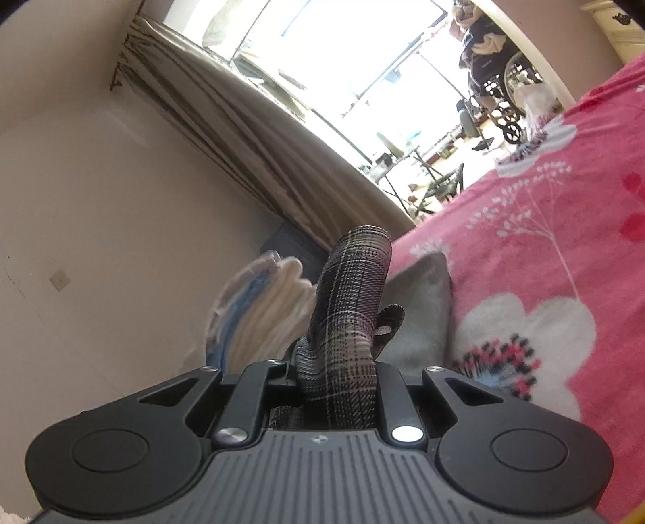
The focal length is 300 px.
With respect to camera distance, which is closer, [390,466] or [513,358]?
[390,466]

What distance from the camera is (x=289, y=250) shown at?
169.1 cm

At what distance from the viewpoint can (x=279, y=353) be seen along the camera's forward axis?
48.3 cm

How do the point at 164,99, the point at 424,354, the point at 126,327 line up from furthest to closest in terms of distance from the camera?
1. the point at 164,99
2. the point at 126,327
3. the point at 424,354

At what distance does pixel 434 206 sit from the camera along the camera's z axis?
1.575m

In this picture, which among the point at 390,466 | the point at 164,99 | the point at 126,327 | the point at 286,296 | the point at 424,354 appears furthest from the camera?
the point at 164,99

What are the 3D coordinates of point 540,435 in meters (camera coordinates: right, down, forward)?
(0.050, 0.037, 0.048)

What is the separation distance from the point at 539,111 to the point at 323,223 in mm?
1479

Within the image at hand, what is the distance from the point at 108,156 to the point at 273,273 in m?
1.535

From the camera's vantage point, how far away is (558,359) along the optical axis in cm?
19.1

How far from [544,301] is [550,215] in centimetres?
14.3

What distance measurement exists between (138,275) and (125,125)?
106.4 centimetres

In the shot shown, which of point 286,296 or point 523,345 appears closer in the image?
point 523,345

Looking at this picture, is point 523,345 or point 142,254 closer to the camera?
point 523,345

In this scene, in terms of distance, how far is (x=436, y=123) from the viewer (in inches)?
100.51

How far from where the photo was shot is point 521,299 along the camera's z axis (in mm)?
277

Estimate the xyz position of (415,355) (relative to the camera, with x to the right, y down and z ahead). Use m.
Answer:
(0.097, 0.084, 0.301)

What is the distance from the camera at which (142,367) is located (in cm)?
108.4

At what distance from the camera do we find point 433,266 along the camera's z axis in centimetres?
37.8

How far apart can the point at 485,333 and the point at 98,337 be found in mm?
1363

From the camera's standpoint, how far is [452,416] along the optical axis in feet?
0.198

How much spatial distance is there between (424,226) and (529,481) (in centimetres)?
63.9

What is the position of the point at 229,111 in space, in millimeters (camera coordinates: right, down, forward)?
(-525, -918, 1427)
